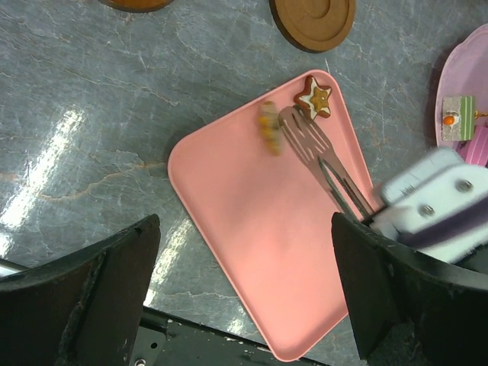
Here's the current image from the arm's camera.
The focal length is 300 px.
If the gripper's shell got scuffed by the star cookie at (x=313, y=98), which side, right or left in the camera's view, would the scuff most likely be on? Right.
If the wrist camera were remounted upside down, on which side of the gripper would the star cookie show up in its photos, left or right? Left.
